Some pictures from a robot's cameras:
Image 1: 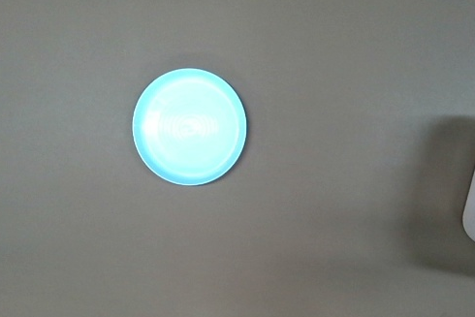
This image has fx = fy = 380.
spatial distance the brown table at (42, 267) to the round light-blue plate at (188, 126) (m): 0.364
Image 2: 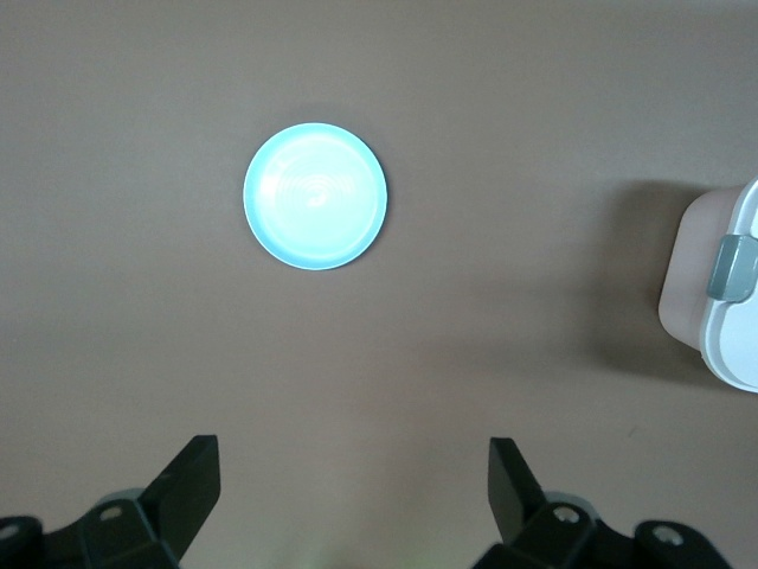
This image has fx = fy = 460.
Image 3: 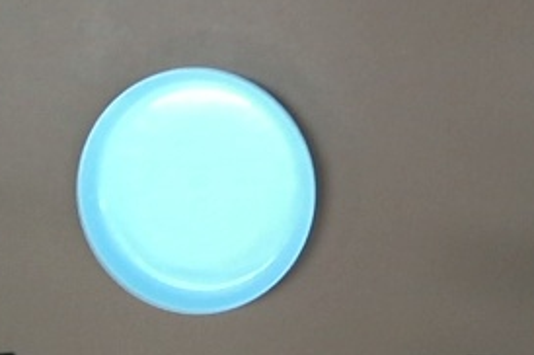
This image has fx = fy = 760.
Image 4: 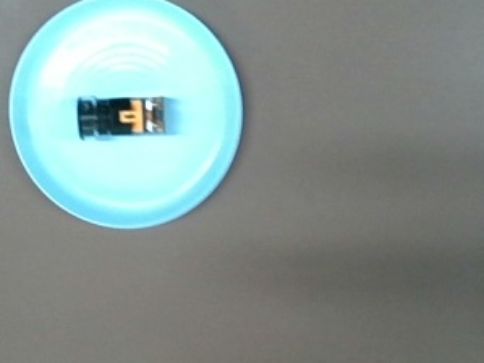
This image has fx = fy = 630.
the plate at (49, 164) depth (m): 0.519
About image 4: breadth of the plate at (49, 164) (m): 0.187
